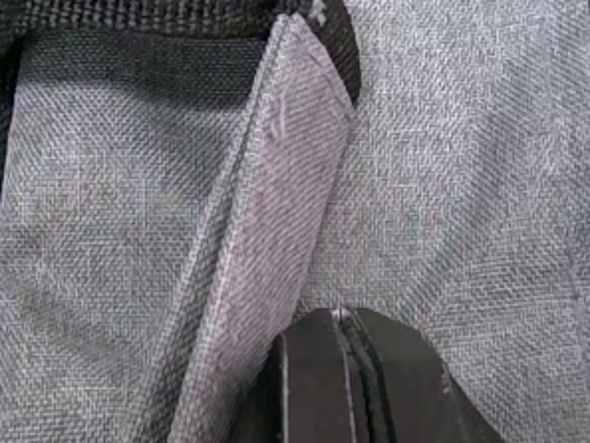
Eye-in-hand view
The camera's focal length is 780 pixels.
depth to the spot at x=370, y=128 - 10.8 cm.
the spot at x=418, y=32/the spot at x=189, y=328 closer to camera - The spot at x=189, y=328.
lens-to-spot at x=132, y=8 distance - 10.7 cm.
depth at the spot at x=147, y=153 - 10.6 cm.
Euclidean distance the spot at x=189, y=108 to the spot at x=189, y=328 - 4.0 cm.
